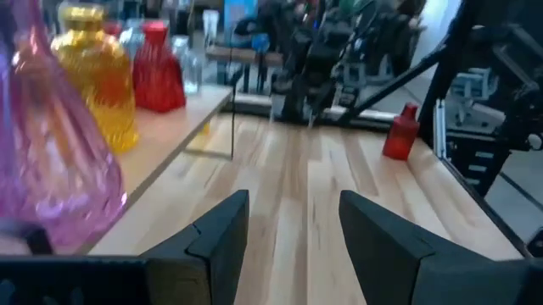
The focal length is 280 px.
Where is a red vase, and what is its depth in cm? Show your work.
Location: (159, 91)
Edge pixels: (149, 22), (162, 111)
Size in pixels = sqrt((162 - 149)**2 + (111 - 22)**2) = 90 px
Actual size ~ 11.1 cm
Distance from the camera = focal length * actual size / size in pixels = 280 * 11.1 / 90 = 34.5 cm
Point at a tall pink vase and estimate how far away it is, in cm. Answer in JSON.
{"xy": [63, 194], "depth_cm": 15.9}
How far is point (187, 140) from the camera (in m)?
0.321
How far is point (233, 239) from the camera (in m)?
0.078
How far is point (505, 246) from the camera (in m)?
0.413
